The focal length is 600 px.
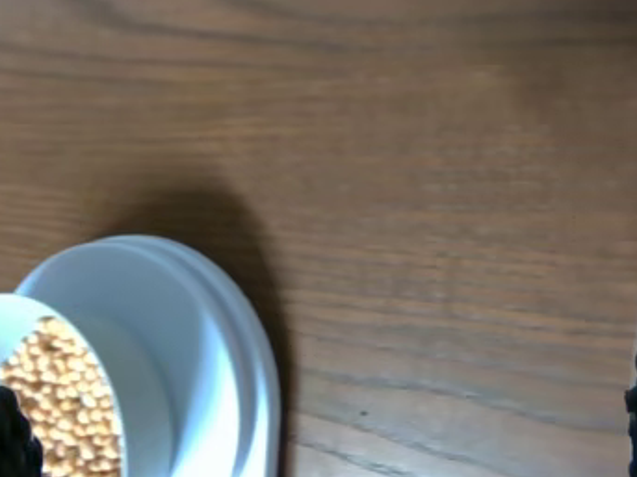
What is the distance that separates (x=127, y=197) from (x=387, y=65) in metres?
0.15

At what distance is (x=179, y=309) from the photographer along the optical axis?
25.5 cm

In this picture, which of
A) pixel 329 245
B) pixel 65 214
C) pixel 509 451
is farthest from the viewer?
pixel 65 214

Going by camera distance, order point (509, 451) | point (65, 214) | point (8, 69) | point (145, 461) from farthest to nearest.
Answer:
1. point (8, 69)
2. point (65, 214)
3. point (509, 451)
4. point (145, 461)

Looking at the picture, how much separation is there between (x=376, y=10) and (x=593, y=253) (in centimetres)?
14.0

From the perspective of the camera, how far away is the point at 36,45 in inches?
13.60

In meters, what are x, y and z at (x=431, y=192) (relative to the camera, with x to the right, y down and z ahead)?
(0.048, -0.020, 0.257)

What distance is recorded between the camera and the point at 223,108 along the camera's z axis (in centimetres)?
29.6

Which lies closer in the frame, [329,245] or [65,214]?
[329,245]

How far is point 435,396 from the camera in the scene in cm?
25.3

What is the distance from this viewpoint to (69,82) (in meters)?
0.33

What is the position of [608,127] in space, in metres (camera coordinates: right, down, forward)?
(0.112, -0.043, 0.232)

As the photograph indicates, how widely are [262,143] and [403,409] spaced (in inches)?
5.37

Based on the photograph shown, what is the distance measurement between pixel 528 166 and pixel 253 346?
5.37 inches

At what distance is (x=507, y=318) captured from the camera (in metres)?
0.24

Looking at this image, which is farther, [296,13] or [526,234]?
[296,13]

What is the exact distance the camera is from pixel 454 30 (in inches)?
10.05

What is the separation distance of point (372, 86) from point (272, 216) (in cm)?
7.5

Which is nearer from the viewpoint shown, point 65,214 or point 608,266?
point 608,266

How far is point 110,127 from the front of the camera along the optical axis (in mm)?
322

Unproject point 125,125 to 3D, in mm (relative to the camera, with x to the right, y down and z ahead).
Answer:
(-103, -61, 318)

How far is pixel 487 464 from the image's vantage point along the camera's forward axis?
9.62 inches

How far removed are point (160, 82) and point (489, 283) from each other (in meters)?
0.19
